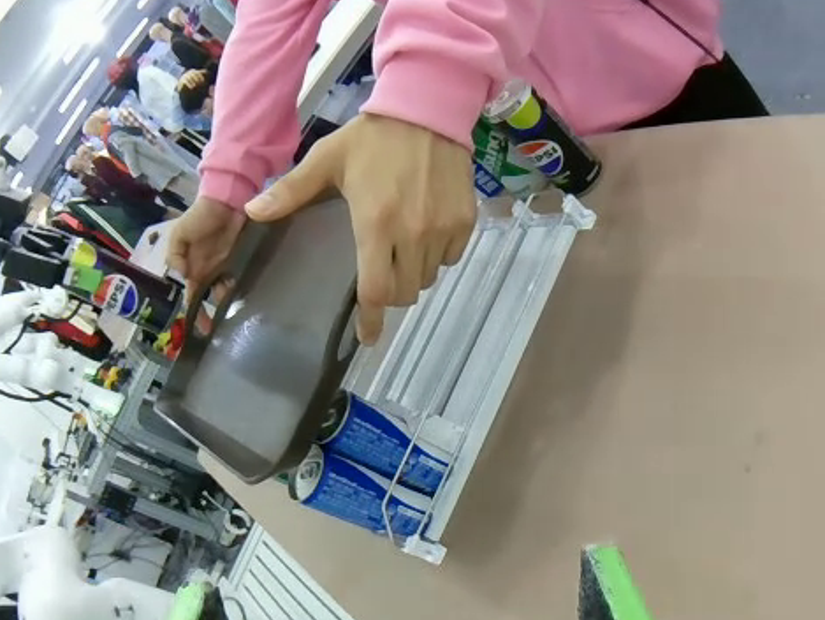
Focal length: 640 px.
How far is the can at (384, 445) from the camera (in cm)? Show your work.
True span ≈ 4.9 cm
Edge pixels: (373, 469), (398, 419)
Apparent span = √((398 − 373)² + (469 − 419)²) = 56 px
Depth = focal length × true span / apparent span = 640 × 4.9 / 56 = 56.0 cm
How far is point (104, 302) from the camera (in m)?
0.572
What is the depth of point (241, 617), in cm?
105.4
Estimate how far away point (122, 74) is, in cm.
376.2
